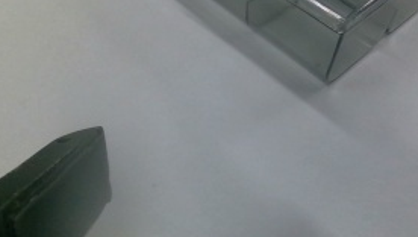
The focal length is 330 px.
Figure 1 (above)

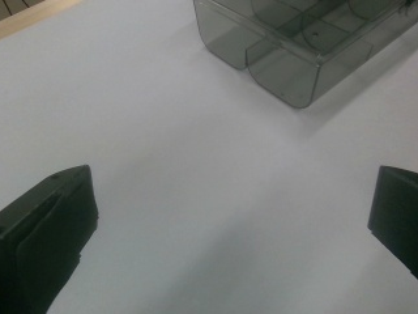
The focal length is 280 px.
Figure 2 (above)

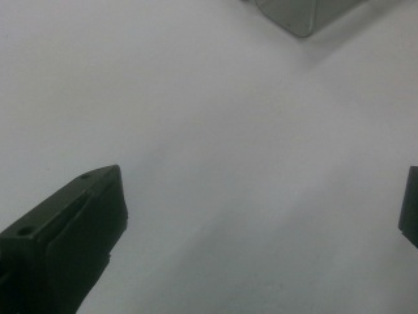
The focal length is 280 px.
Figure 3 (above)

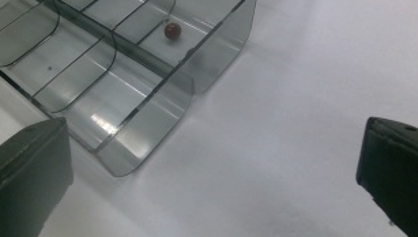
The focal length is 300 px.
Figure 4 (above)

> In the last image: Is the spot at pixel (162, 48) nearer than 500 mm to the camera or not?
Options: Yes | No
Yes
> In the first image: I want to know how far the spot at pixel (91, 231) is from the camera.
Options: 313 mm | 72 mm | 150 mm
150 mm
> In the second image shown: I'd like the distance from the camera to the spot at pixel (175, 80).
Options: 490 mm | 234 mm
234 mm
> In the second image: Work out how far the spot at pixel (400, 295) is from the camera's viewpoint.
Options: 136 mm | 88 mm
136 mm
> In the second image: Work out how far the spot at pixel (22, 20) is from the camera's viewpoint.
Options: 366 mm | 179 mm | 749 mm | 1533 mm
366 mm
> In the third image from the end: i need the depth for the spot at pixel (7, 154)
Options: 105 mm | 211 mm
211 mm
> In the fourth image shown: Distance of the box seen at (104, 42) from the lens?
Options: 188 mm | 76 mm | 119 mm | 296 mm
188 mm
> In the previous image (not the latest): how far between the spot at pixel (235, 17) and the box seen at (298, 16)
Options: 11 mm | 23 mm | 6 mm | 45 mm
45 mm
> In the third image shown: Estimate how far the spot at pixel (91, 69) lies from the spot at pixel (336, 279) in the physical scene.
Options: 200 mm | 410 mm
200 mm
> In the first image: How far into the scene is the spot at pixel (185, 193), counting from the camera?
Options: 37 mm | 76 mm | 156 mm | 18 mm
156 mm
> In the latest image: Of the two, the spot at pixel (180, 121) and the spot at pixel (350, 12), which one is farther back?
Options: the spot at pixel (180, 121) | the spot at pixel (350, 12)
the spot at pixel (350, 12)
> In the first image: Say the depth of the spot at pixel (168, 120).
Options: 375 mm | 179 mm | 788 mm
179 mm
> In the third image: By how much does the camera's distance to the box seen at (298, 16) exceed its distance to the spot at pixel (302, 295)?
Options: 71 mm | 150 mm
71 mm
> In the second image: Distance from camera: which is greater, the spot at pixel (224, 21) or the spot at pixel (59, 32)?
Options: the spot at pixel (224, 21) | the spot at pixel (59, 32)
the spot at pixel (59, 32)
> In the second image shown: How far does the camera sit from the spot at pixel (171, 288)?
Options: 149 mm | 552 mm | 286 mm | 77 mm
149 mm
